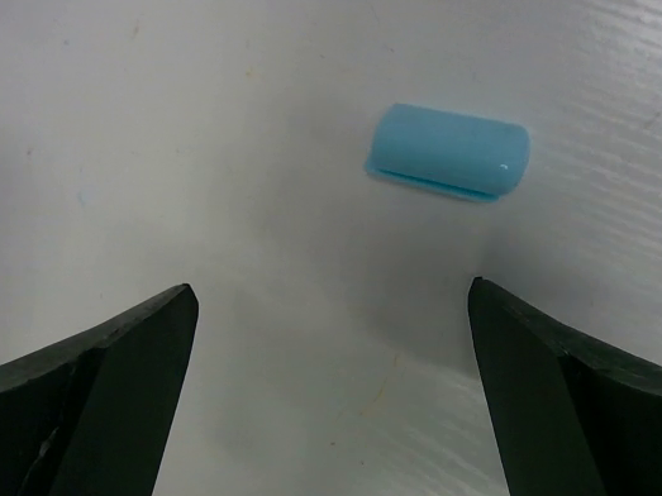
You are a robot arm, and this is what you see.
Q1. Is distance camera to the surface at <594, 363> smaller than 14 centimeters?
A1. Yes.

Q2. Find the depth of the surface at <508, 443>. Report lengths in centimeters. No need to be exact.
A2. 12 centimeters.

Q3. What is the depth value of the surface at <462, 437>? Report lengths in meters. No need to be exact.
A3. 0.17 meters.

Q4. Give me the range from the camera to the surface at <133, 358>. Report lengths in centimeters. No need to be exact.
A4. 11 centimeters.

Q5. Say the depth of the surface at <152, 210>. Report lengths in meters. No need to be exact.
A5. 0.20 meters.

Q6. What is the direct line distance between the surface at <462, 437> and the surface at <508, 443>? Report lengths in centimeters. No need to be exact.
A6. 5 centimeters.

